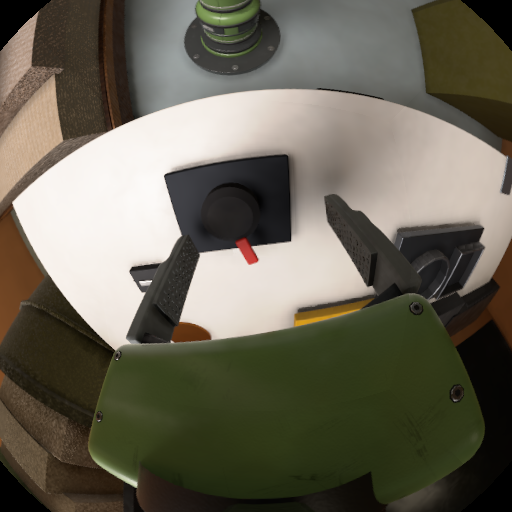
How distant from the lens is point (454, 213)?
0.18 m

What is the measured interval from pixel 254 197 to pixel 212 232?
43mm

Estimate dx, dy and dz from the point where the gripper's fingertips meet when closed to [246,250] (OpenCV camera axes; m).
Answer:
(-0.008, 0.017, 0.011)

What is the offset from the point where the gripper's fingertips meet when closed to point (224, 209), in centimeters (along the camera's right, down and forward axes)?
(-2.4, -1.2, -0.5)

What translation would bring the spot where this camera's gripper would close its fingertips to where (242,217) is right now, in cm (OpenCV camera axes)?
(-1.1, -0.7, 0.0)

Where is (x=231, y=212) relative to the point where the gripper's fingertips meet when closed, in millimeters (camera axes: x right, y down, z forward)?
(-19, -10, -3)

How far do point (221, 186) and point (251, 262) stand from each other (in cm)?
6.6

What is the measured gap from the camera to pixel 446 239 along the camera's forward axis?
182 mm

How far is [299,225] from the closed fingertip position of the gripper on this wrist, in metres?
0.06

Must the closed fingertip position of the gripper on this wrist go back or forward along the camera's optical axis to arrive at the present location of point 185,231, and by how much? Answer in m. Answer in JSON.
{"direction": "forward", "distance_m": 0.023}

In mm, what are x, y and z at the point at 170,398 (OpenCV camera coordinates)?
(-22, 36, 38)

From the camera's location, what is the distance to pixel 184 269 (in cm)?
12.9

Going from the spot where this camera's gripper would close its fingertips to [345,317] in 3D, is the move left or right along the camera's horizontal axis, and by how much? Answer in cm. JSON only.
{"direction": "right", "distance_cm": 2.2}

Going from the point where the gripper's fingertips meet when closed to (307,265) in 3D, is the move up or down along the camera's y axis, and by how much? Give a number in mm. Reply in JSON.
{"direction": "down", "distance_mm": 32}

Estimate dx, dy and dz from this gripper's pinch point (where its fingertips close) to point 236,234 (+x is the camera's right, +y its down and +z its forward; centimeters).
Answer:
(-1.6, 0.5, 0.8)

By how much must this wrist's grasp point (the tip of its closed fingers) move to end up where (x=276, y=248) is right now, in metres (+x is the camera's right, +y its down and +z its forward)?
(0.020, 0.014, 0.054)

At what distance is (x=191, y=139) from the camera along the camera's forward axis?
5.21 inches

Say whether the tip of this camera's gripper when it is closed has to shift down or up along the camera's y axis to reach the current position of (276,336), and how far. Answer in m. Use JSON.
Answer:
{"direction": "down", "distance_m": 0.042}

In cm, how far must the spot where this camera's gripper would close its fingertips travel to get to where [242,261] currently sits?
6.9

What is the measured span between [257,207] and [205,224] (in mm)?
42
